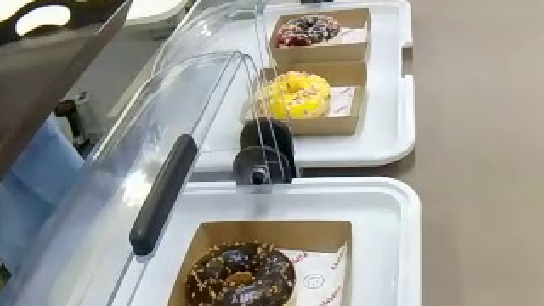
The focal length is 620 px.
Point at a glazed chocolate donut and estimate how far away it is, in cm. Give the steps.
Position in the image: (238, 288)
Edge pixels: (186, 289), (293, 289)
Apparent size = 293 − 186 = 107 px
True size ≈ 8.9 cm
Depth = focal length × true size ÷ apparent size = 620 × 8.9 ÷ 107 = 51.6 cm
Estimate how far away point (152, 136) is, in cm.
40.0
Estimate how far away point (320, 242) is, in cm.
55.3
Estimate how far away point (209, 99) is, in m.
0.430
